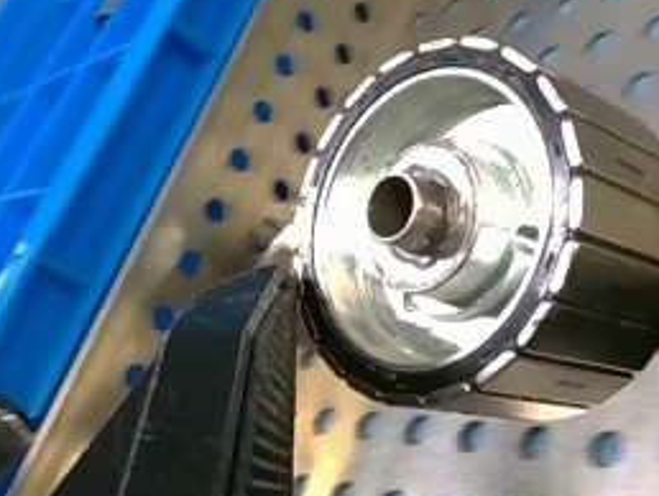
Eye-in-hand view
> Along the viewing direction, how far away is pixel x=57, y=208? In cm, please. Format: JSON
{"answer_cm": 24.3}
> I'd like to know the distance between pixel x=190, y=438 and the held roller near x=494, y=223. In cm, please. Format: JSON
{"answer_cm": 3.9}
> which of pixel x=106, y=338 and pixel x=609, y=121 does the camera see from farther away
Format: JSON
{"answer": "pixel x=106, y=338"}
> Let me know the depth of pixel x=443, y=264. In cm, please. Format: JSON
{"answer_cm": 9.8}
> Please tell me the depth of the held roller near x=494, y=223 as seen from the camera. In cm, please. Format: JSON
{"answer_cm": 9.6}
